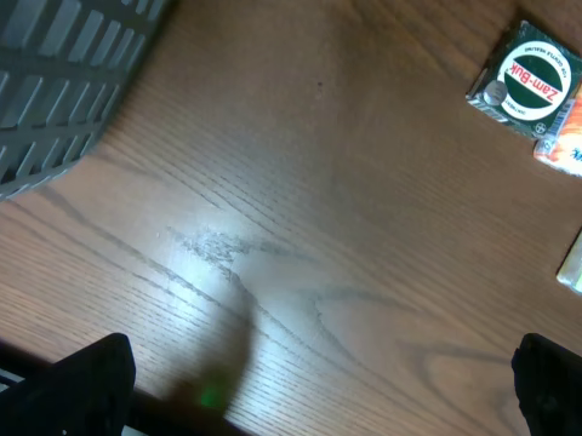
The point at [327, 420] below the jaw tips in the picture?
yes
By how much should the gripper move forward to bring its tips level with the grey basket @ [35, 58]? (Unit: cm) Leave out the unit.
10.8
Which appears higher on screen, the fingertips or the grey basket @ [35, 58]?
the grey basket @ [35, 58]
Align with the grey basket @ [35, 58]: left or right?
left
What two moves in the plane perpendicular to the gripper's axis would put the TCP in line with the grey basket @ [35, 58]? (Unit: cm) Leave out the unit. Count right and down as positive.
-12.1, -6.1
